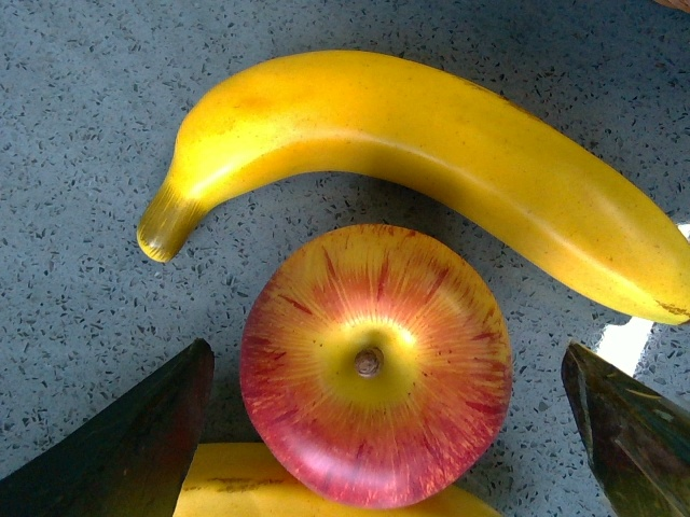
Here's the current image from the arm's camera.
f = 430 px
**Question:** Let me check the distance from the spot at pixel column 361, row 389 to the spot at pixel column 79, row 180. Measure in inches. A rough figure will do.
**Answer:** approx. 6 inches

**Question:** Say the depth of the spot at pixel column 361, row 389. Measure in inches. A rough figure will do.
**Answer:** approx. 4 inches

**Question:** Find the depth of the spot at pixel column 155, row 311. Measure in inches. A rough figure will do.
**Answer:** approx. 7 inches

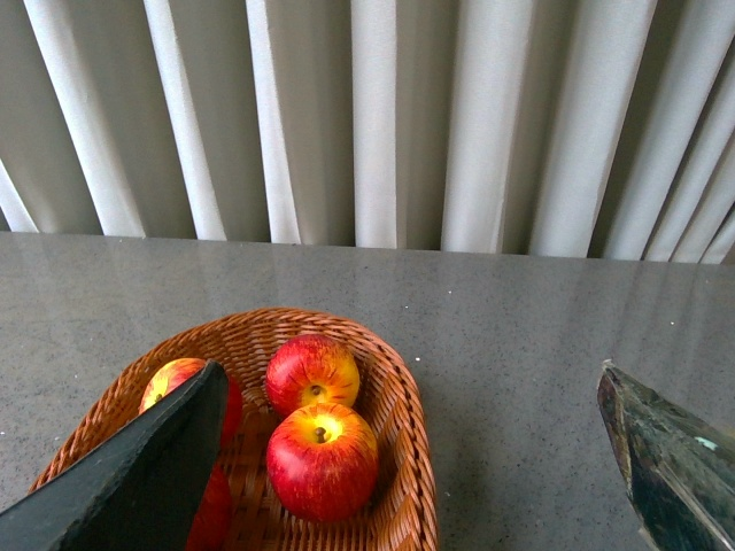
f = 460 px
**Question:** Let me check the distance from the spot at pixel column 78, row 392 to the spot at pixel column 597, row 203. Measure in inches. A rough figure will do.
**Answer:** approx. 26 inches

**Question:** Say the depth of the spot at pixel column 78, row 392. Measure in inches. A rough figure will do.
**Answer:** approx. 17 inches

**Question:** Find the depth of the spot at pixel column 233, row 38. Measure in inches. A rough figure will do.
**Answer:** approx. 23 inches

